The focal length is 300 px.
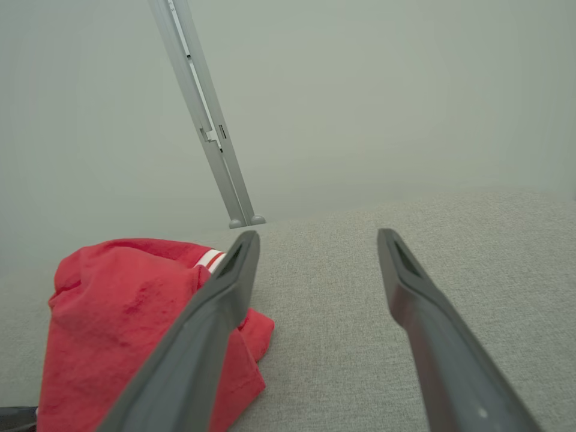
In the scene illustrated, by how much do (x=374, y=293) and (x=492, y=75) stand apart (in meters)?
0.685

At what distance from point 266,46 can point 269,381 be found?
68.1 centimetres

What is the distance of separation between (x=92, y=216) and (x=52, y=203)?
0.117m

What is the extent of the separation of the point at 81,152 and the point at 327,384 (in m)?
0.885

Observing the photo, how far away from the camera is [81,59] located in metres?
0.712

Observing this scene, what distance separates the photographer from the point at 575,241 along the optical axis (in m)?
0.296

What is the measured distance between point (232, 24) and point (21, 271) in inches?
26.40

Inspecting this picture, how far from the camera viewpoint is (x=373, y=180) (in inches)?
31.31

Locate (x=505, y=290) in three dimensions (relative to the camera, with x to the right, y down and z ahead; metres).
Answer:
(0.201, 0.069, 0.257)

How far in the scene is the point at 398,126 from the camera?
72.9 centimetres

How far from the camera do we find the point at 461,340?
0.064 m

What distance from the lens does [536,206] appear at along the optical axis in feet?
1.235

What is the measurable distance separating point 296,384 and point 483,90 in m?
0.783

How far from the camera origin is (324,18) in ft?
2.101

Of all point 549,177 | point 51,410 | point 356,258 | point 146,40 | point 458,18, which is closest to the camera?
point 51,410

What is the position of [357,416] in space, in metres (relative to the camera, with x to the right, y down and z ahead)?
(0.048, 0.139, 0.199)

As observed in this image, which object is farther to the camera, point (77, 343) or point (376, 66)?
point (376, 66)

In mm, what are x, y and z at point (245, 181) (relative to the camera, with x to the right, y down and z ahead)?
(-115, -95, 826)

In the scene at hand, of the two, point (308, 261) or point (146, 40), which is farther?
point (146, 40)

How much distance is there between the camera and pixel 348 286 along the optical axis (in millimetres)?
310

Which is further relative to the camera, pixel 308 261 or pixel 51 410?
pixel 308 261

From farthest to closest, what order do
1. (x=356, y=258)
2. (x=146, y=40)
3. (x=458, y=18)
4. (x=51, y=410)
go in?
1. (x=146, y=40)
2. (x=458, y=18)
3. (x=356, y=258)
4. (x=51, y=410)

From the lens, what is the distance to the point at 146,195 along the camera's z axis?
0.861m
